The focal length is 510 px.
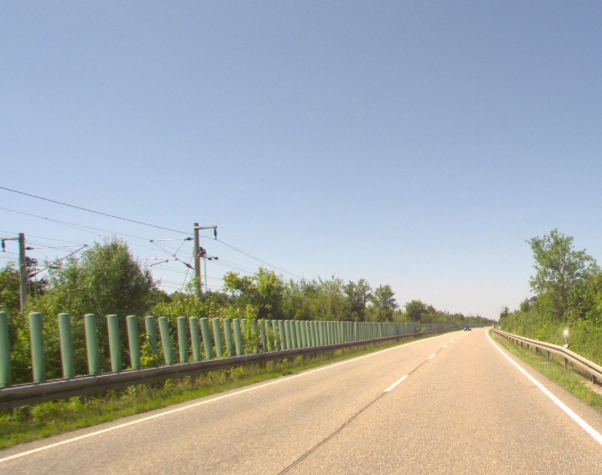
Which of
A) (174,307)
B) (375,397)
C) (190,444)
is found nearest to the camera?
(190,444)

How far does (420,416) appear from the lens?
8.20 metres

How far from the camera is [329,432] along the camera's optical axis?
7.41 metres

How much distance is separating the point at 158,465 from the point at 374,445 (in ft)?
8.06

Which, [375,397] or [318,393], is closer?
[375,397]

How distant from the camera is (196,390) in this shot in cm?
1374

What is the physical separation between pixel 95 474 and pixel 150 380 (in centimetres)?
670

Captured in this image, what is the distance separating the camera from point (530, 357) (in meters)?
21.3

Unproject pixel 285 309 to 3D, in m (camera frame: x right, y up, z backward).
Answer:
(-0.73, -4.08, -31.09)

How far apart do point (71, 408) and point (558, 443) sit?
913cm

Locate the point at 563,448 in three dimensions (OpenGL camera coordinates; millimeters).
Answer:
(3072, -2464, -5362)

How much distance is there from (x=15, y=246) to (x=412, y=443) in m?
43.8

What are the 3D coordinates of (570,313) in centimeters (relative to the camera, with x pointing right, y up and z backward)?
(1632, -429, -2846)

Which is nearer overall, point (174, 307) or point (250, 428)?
point (250, 428)

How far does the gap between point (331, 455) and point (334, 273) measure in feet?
126

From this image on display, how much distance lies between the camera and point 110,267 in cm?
1795

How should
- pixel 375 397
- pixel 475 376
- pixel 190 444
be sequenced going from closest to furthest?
pixel 190 444 < pixel 375 397 < pixel 475 376

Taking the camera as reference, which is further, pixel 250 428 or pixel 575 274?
pixel 575 274

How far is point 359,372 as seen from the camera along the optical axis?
17.4 metres

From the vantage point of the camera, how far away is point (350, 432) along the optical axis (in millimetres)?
7373

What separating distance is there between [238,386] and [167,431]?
20.9ft

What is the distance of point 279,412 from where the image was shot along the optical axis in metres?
9.64

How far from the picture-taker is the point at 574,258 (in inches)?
1229
